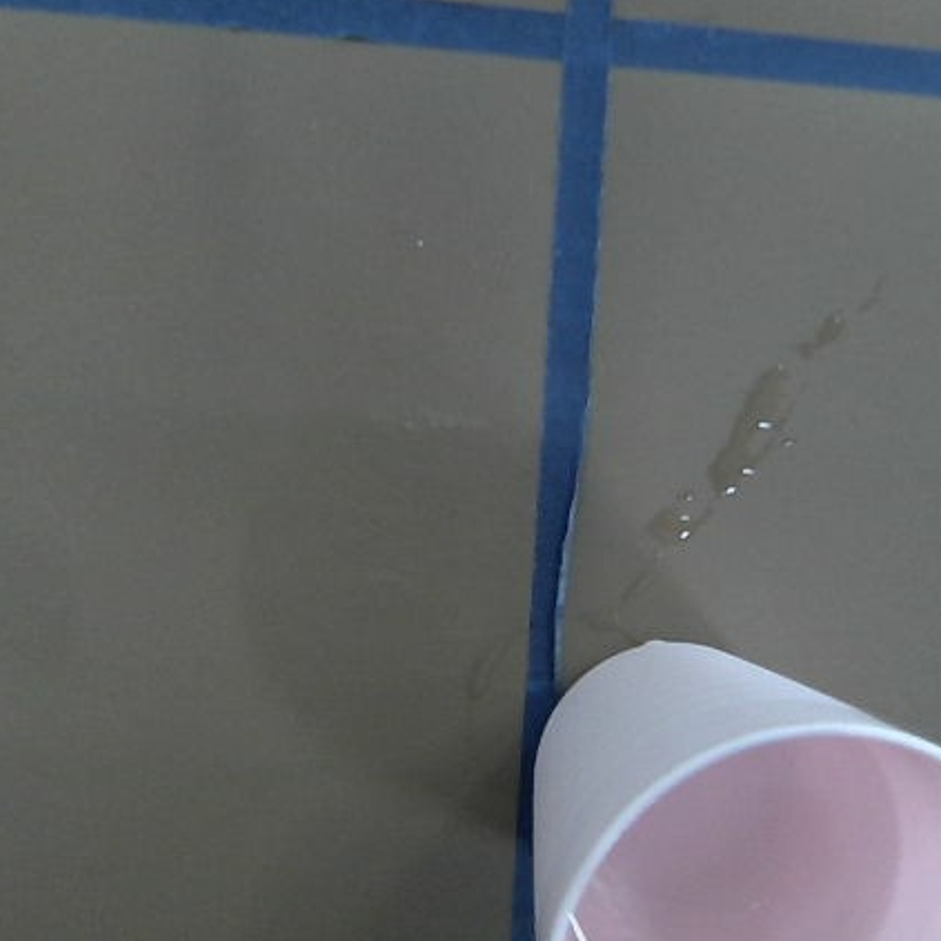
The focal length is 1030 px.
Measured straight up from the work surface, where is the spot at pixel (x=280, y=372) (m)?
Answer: 0.00 m.
